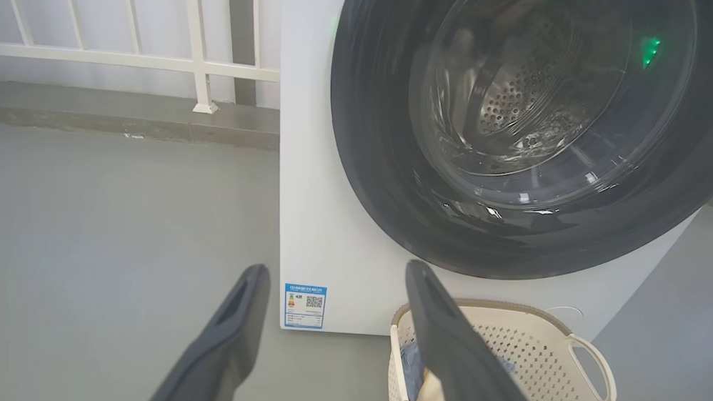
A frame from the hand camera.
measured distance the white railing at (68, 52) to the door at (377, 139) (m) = 1.143
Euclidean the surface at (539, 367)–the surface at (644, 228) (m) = 0.266
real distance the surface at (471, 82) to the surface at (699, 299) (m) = 0.889
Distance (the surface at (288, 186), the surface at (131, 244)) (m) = 0.490
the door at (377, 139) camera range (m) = 0.383
